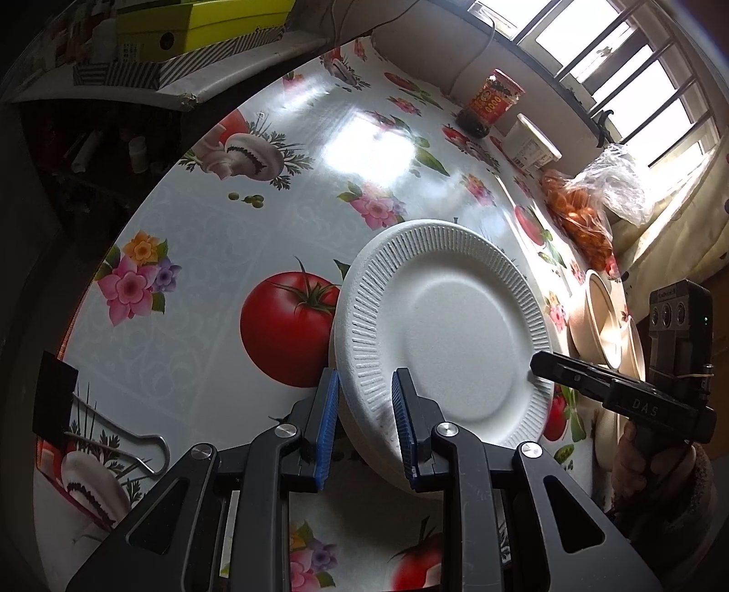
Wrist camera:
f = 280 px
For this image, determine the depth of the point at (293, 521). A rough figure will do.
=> 4 inches, roughly.
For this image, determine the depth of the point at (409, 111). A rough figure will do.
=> 13 inches, roughly.
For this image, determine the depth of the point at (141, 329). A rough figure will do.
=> 4 inches, roughly.
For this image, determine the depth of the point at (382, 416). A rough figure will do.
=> 5 inches, roughly.
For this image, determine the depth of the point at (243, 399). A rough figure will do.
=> 5 inches, roughly.
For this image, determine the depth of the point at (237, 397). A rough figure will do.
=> 5 inches, roughly.
